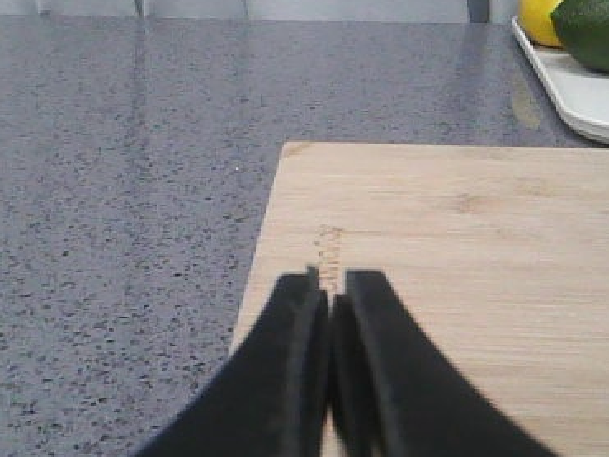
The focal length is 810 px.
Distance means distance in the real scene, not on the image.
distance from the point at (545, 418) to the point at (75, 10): 57 centimetres
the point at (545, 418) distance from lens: 22 centimetres
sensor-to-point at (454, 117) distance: 46 centimetres
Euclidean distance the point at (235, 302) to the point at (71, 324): 6 centimetres
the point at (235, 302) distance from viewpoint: 29 centimetres
